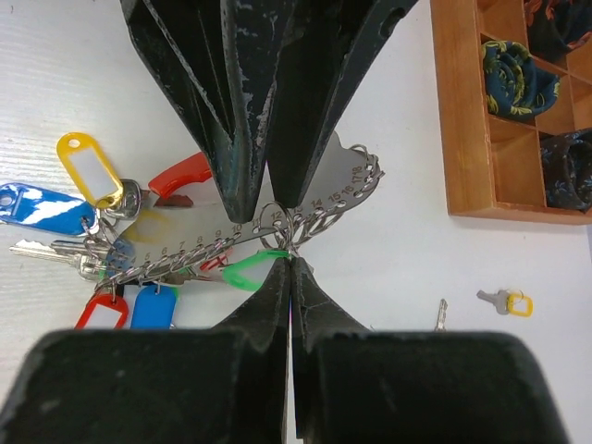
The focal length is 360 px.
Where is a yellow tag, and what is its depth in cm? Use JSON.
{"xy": [80, 154], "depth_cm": 20.8}
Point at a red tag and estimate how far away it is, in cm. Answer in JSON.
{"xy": [105, 312], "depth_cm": 19.9}
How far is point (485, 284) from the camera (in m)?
0.37
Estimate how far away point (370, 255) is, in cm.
30.5
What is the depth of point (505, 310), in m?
0.38
